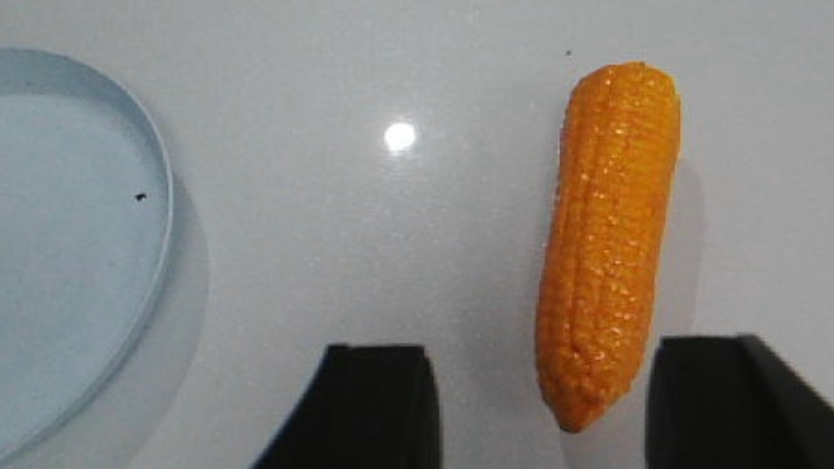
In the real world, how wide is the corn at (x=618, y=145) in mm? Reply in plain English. 37 mm wide.
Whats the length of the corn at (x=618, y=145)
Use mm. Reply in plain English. Best guess, 133 mm.
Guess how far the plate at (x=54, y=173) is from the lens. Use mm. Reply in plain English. I'd say 382 mm.
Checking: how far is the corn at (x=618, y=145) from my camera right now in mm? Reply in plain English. I'd say 322 mm.
